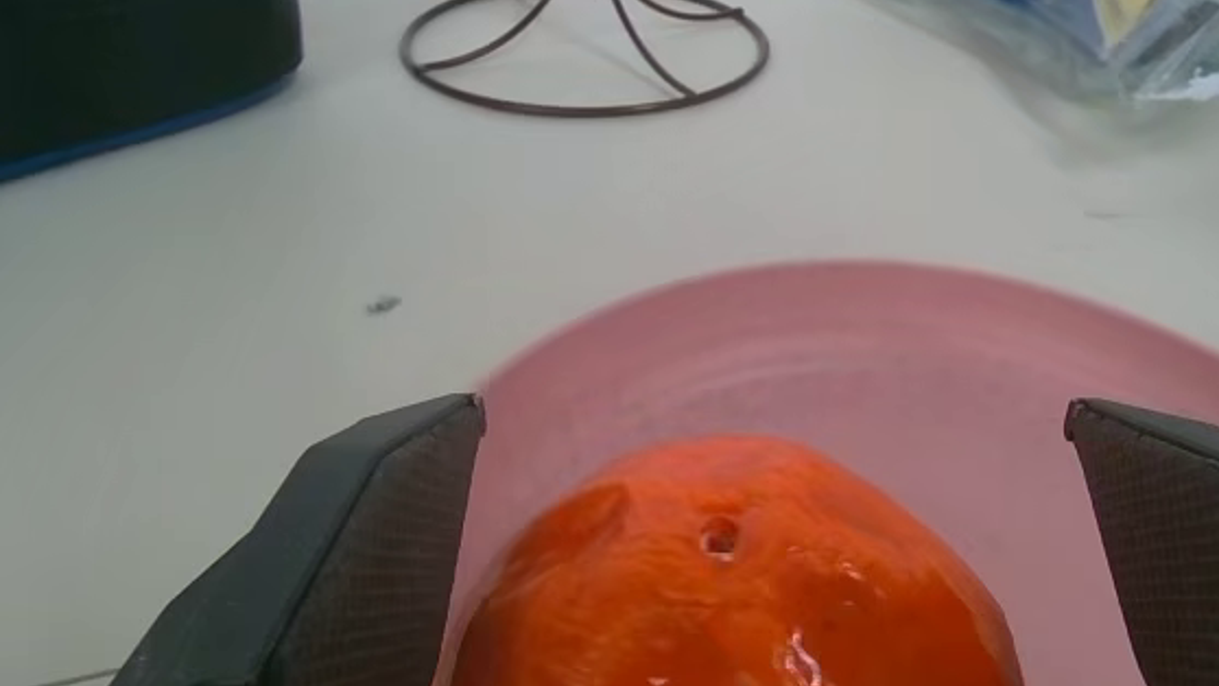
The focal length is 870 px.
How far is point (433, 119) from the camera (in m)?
0.318
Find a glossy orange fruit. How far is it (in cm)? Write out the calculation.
Pixel: (730, 671)
Opposite edges: (457, 657), (1012, 657)
Span in pixels = 1012 - 457 = 555 px
Real span ≈ 5.1 cm
Depth = focal length · real span / span in pixels = 870 · 5.1 / 555 = 8.0 cm
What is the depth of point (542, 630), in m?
0.078
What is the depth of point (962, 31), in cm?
41.6
